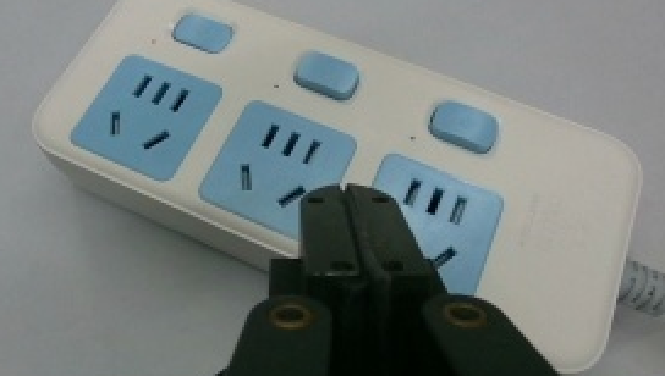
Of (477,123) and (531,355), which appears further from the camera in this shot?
(477,123)

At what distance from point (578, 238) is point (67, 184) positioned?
15.7cm

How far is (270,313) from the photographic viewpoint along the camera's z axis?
0.238 feet

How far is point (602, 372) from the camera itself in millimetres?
158

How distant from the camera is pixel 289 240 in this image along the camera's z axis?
13.8 centimetres

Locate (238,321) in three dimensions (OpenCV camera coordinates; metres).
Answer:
(-0.028, 0.040, 0.158)

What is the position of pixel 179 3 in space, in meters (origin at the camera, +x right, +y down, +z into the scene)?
(-0.050, -0.060, 0.169)

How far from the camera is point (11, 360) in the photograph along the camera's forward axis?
149 millimetres

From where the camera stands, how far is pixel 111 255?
6.44 inches

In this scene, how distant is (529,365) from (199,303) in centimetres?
11.6

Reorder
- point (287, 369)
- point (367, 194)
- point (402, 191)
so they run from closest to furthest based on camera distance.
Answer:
1. point (287, 369)
2. point (367, 194)
3. point (402, 191)

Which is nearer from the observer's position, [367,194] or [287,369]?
[287,369]

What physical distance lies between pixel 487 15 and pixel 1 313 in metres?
0.200

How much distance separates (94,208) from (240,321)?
0.062 m

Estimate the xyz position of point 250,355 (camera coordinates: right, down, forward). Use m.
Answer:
(-0.010, 0.020, 0.063)

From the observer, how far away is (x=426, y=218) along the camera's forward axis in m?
0.142

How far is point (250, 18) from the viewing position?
16.8 cm

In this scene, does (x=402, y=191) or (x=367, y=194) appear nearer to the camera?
(x=367, y=194)

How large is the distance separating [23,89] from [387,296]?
6.73 inches

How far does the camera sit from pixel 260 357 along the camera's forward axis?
6.3 centimetres

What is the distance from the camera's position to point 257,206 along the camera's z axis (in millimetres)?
141

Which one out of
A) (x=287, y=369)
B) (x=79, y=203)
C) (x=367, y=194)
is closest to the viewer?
(x=287, y=369)

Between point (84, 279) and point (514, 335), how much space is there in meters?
0.136
